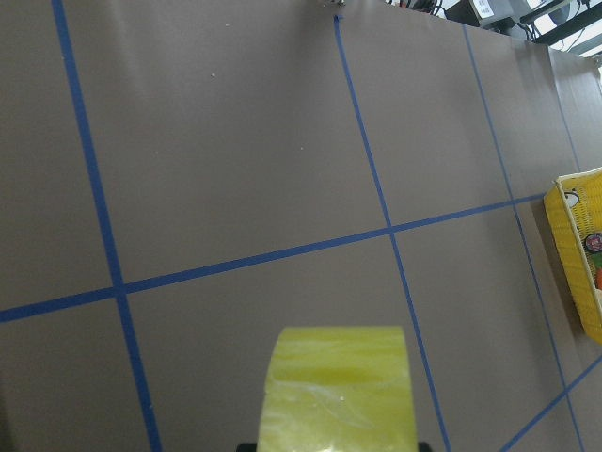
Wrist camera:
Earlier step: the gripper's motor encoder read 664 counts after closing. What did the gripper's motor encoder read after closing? 664 counts
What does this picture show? It shows a yellow-green block-like object close to the camera over a grey-brown floor with blue lines, with part of a yellow basket at the right.
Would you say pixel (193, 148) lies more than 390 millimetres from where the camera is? Yes
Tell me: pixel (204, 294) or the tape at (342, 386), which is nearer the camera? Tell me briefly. The tape at (342, 386) is nearer the lens.
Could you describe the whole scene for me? A blurry yellow-green block-like object sits close to the camera at the bottom, above a grey-brown floor crossed by blue lines. A yellow basket holding a few small items is partly in view at the right edge. Some cables and pale equipment can be seen in the top right corner.
